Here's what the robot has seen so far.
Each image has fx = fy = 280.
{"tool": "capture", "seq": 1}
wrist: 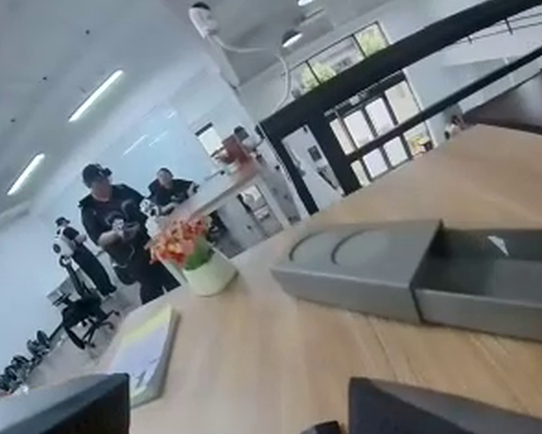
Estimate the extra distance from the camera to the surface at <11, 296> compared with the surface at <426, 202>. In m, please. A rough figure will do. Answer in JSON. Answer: {"result_m": 3.4}
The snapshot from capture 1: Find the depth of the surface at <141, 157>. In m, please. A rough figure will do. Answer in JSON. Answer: {"result_m": 5.0}
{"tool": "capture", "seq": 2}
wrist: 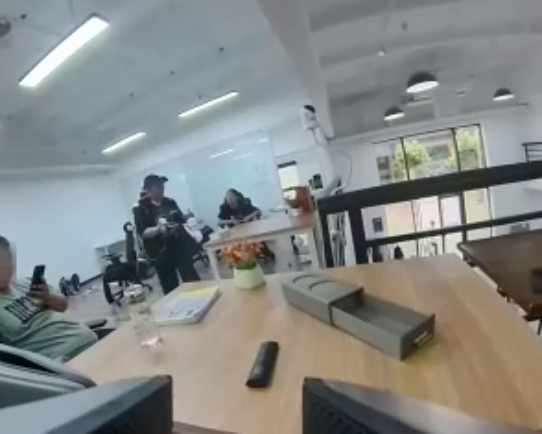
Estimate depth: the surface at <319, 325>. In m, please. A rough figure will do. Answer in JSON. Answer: {"result_m": 0.7}
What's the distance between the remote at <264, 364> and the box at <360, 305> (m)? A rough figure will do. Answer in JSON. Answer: {"result_m": 0.3}
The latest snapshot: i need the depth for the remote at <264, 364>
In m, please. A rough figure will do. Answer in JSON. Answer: {"result_m": 0.5}
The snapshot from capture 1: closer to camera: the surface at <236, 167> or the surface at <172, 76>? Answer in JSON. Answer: {"result": "surface at <236, 167>"}
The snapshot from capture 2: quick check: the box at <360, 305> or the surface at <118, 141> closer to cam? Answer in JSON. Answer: {"result": "box at <360, 305>"}
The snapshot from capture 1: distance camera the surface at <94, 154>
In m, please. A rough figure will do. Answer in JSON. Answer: {"result_m": 4.9}
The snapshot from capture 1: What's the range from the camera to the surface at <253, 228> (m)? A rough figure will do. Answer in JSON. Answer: {"result_m": 3.4}
